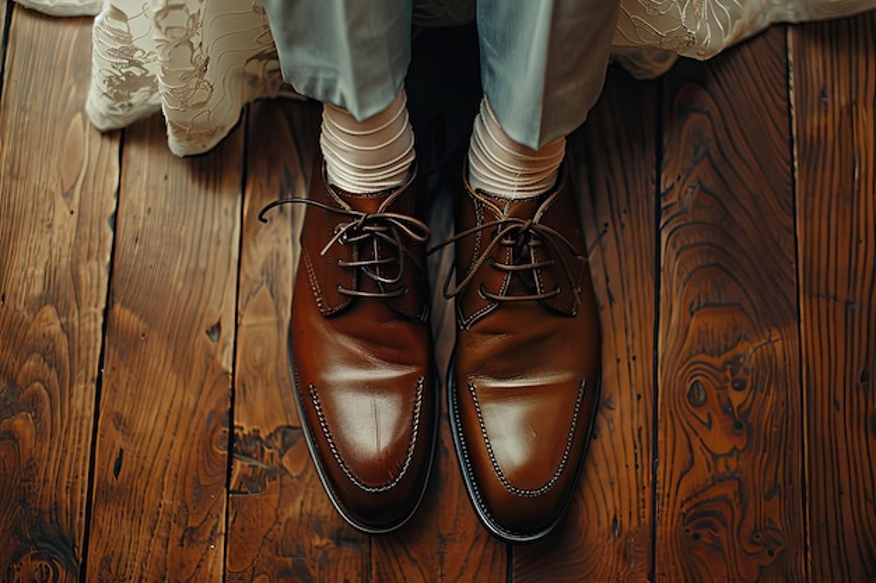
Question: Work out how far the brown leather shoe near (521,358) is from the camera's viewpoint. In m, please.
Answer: Approx. 1.096 meters.

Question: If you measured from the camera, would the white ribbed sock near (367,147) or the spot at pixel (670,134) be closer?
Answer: The white ribbed sock near (367,147).

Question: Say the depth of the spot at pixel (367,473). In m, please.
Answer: Approx. 1.069 meters.

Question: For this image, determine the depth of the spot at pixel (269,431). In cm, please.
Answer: Approx. 114.1 centimeters.

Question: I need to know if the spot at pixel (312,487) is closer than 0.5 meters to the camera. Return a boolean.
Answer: False

